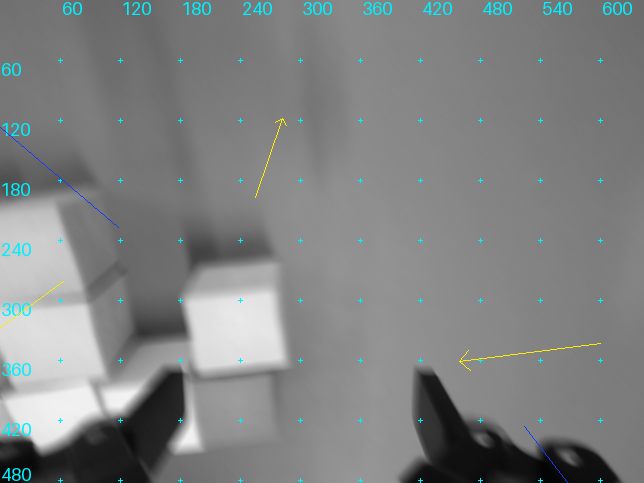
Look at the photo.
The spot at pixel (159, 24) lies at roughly 25.6cm from the camera.
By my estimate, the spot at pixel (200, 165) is 28.6cm from the camera.
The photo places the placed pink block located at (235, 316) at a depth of 25.5cm.
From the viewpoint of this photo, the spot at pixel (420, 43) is 27.1cm away.
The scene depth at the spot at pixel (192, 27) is 25.8cm.
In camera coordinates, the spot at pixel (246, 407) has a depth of 27.1cm.
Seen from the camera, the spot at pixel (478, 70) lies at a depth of 28.0cm.
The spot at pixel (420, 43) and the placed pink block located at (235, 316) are 22.6cm apart.
